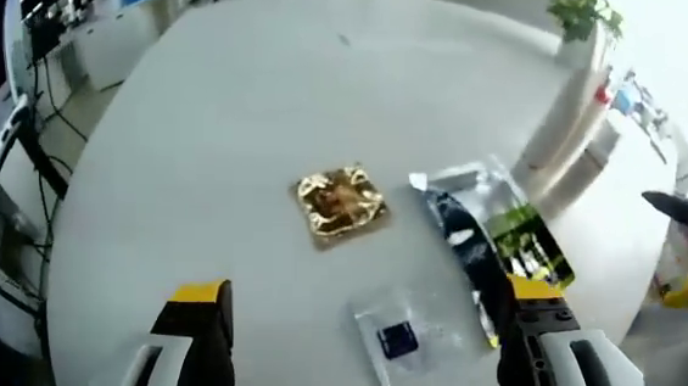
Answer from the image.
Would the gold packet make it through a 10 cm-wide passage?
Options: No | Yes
Yes

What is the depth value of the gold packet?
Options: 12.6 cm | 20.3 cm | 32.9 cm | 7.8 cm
20.3 cm

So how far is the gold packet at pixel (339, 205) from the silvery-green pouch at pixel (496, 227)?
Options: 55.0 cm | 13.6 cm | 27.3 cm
13.6 cm

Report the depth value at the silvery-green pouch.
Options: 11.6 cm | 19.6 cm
19.6 cm

